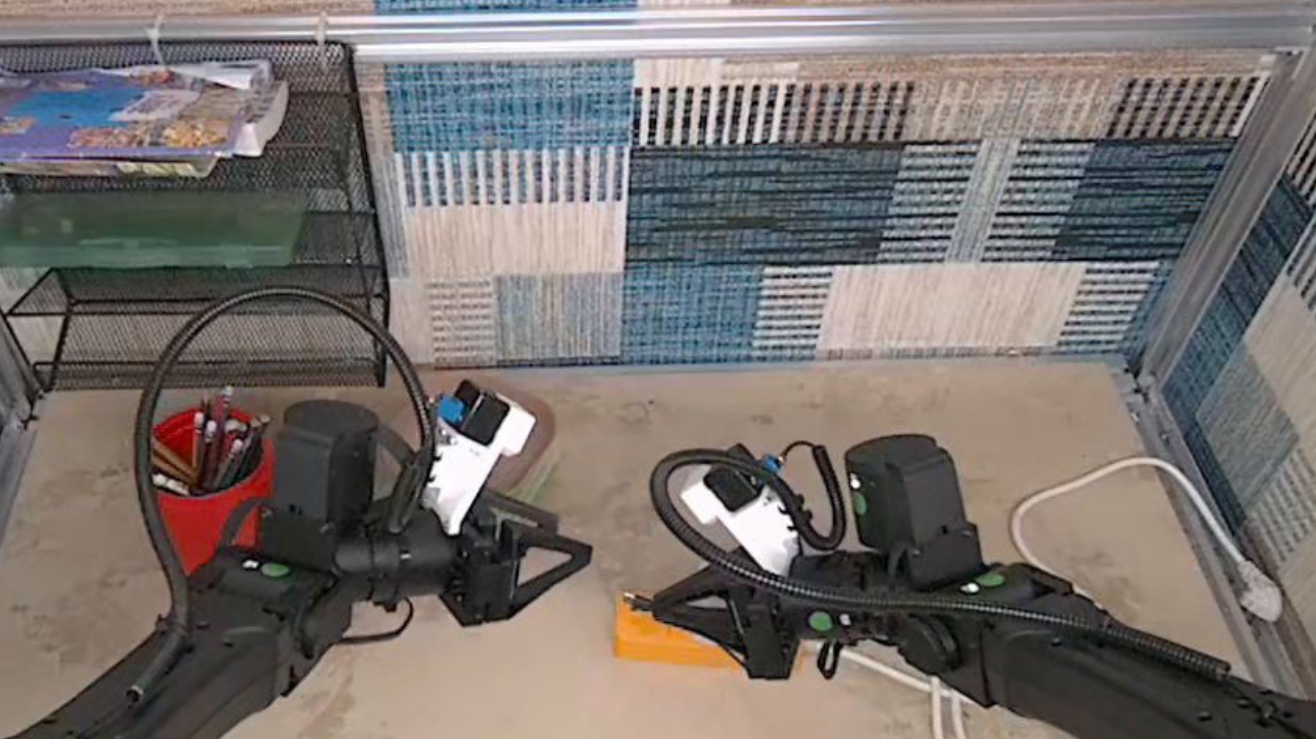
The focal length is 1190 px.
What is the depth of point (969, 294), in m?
1.21
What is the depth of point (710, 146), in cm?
107.5
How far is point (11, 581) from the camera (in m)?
1.08
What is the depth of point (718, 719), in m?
0.98
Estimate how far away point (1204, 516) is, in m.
1.13
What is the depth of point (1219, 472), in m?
1.16
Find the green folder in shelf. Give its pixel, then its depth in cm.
(36, 228), 100.8 cm
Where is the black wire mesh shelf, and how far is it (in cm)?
(268, 263), 95.1 cm
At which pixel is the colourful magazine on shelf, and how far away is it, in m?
(178, 119), 0.830 m
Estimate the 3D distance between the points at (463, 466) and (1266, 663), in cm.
77.9
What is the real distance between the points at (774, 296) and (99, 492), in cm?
69.9
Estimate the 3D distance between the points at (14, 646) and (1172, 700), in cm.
90.3
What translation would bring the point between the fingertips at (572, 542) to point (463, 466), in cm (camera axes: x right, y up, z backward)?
-7.1, 5.2, 7.7
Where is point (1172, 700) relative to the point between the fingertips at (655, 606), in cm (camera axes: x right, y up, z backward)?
21.2, -1.4, 29.9
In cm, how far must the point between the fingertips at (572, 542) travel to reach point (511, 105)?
43.2
